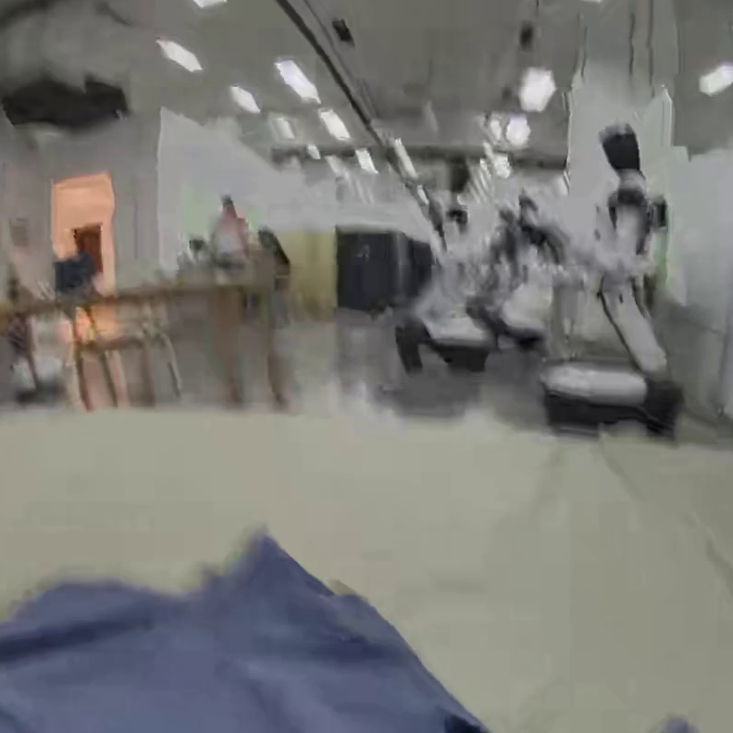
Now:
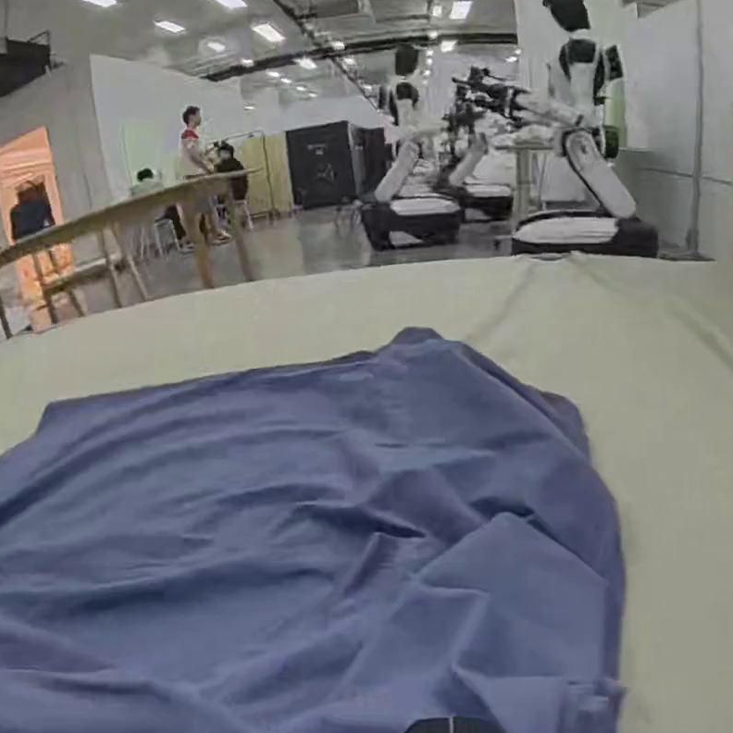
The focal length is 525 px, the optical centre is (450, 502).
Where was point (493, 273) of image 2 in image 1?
[520, 459]
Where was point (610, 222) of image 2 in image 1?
[639, 378]
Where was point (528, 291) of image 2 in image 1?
[554, 491]
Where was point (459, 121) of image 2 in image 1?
[503, 248]
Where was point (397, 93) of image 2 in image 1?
[447, 214]
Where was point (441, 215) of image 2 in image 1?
[474, 344]
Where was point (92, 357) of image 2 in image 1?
[93, 473]
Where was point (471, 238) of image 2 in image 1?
[499, 369]
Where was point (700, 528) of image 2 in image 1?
out of view
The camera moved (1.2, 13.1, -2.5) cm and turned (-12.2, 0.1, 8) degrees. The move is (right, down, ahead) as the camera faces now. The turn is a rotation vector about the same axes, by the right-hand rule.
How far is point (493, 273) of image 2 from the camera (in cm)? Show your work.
In image 1: (520, 459)
Lens distortion: too large to triangulate
Depth by eye ≈ 91.2 cm
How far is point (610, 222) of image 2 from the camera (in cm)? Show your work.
In image 1: (639, 378)
Lens distortion: too large to triangulate
Depth by eye ≈ 221.0 cm
